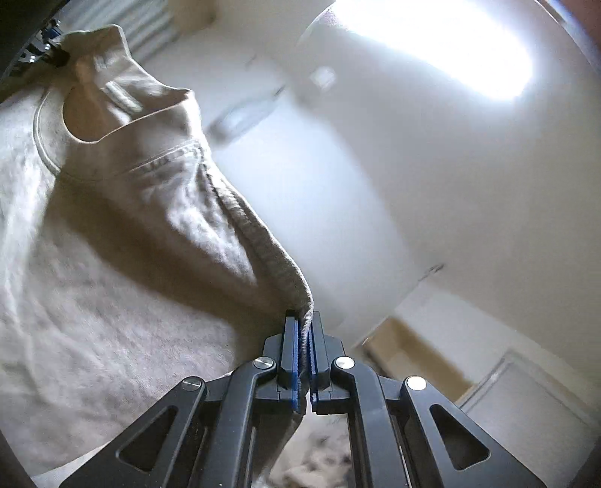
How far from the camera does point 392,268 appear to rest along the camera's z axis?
4.565 feet

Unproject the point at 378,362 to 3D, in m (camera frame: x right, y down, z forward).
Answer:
(0.477, 0.671, 1.301)

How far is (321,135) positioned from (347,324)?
3.733 feet

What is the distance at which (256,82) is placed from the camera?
95.1 cm

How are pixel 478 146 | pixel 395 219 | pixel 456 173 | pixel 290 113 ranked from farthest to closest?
1. pixel 395 219
2. pixel 290 113
3. pixel 456 173
4. pixel 478 146

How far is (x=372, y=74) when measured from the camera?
1.862 feet

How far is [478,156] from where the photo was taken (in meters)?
0.522

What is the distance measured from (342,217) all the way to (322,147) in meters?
0.397

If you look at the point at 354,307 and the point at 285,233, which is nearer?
the point at 285,233

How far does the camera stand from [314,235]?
123.6 cm

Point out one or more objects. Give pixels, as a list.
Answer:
- pale door [526, 394]
- shirt [113, 244]
- bright light [451, 49]

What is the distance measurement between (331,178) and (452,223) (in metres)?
0.657

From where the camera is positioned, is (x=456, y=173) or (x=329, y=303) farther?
(x=329, y=303)

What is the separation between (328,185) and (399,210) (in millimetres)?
405

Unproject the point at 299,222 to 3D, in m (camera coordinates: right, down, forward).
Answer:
(-0.016, -0.179, 1.200)

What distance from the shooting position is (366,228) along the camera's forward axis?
4.217 ft

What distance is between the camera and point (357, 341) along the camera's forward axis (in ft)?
4.858

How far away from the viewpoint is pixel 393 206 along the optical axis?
1.192m
